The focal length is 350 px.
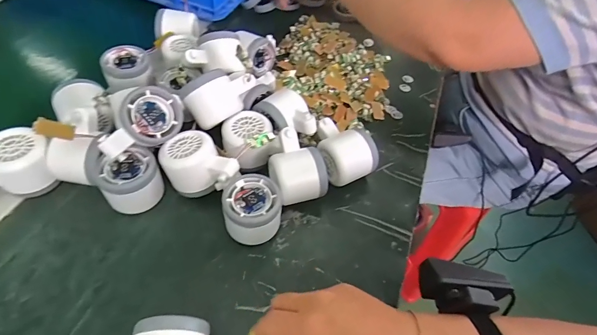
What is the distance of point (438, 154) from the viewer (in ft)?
2.152

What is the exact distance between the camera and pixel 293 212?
0.396 meters

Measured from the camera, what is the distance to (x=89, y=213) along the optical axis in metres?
0.370

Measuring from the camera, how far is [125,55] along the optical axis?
0.459 meters

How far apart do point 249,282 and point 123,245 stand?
13.6 centimetres

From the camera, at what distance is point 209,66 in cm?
45.4

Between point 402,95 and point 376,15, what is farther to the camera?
point 402,95

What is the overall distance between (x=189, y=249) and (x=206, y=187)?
0.069 meters

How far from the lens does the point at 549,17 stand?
0.402 metres

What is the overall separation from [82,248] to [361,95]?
398mm

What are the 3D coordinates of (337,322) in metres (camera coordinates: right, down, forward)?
(0.028, 0.112, 0.249)

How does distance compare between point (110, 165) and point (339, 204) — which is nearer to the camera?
point (110, 165)

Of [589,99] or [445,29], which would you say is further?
[589,99]

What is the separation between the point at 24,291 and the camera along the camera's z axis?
316 millimetres

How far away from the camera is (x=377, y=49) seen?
0.600 metres

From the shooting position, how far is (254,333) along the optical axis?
28.8cm

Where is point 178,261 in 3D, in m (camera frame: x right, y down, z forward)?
(-0.122, 0.096, 0.351)

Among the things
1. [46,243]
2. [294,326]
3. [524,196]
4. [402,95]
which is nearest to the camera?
[294,326]

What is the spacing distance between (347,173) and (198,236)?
17.6cm

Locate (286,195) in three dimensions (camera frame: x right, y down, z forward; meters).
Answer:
(-0.012, 0.030, 0.367)

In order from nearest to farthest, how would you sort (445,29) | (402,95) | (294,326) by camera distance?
(294,326), (445,29), (402,95)

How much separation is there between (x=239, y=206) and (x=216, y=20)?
0.406m

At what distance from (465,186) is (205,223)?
1.708ft
